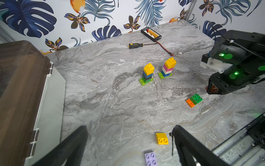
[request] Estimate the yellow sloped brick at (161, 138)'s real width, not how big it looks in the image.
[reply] About 3.8 cm.
